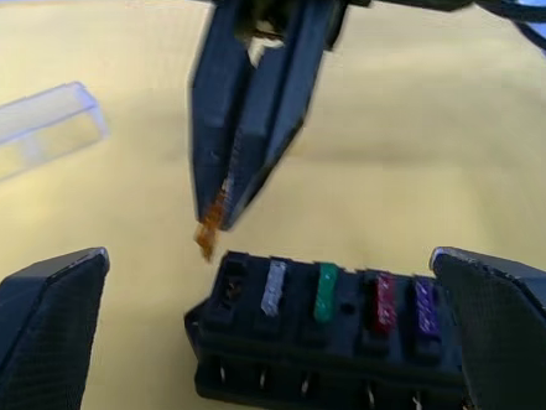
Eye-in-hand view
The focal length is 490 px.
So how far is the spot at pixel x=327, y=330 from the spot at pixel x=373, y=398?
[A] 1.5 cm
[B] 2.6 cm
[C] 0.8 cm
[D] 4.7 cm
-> B
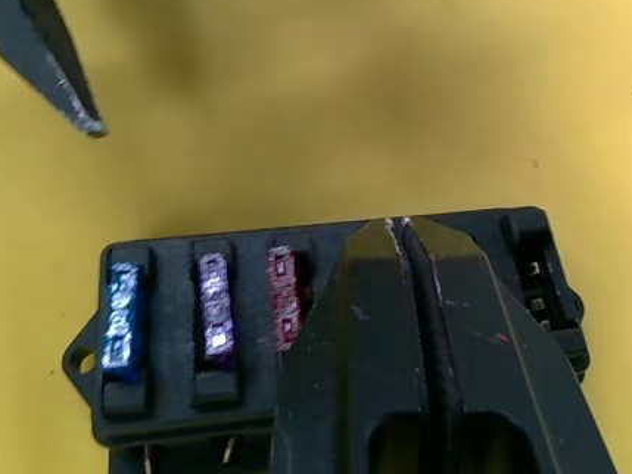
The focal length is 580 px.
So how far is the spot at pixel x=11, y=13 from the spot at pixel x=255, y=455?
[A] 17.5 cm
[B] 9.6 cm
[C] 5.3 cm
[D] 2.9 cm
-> B
